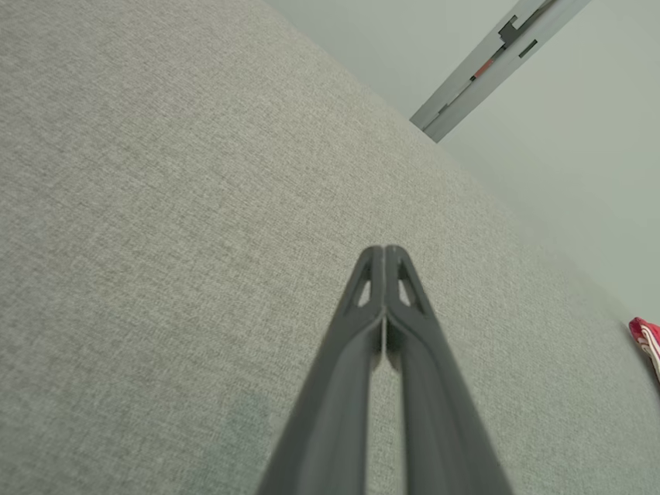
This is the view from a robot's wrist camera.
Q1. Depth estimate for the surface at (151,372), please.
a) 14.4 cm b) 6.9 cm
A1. a

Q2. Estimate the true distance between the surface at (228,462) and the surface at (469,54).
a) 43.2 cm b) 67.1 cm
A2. b

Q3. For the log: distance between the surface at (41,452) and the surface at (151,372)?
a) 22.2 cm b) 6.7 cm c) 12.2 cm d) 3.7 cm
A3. d

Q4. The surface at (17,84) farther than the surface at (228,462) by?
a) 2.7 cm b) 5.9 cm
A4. a

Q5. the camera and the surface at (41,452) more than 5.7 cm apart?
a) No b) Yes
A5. b

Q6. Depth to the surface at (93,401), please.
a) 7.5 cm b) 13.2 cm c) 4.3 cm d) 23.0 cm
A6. b

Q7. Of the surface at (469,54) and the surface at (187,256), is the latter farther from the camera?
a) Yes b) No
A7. b

